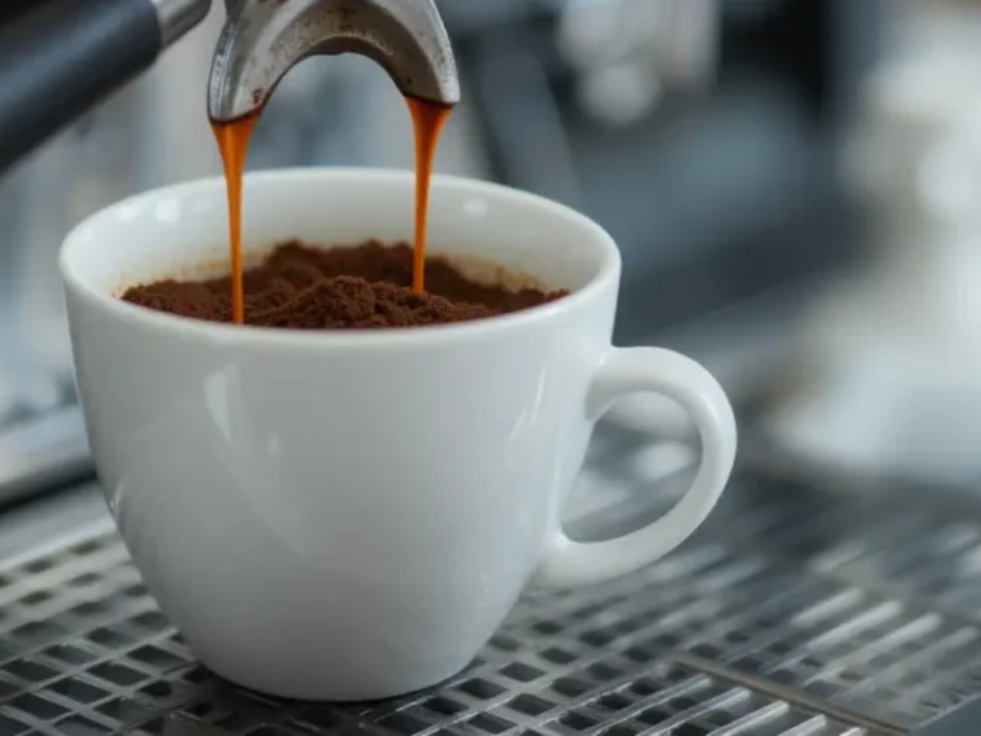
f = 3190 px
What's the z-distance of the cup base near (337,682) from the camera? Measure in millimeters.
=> 412 mm
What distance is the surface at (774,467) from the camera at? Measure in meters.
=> 0.499 m
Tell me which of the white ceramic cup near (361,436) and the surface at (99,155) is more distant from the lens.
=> the surface at (99,155)
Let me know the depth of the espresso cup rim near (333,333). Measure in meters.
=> 0.392 m
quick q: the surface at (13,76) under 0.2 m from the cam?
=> no
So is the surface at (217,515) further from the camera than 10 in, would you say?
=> yes
